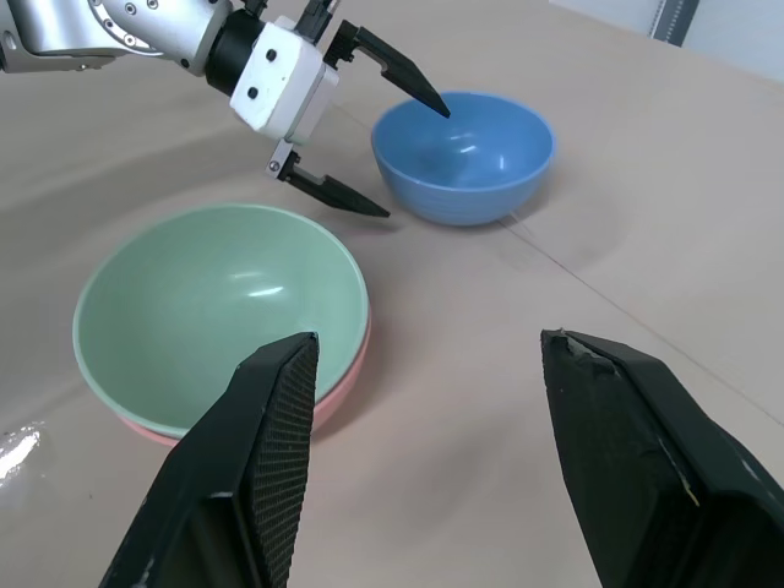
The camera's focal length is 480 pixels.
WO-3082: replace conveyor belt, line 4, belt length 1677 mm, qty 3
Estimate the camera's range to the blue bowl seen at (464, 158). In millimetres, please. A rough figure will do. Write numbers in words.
Three hundred ninety-four millimetres.
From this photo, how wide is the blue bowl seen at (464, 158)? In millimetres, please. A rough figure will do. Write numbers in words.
One hundred twenty-five millimetres.
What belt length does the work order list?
The work order lists a belt length of 1677 mm.
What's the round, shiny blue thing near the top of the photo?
A blue bowl
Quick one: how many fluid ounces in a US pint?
16 fluid ounces
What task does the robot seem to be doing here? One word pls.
Stacking
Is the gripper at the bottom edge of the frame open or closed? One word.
Open
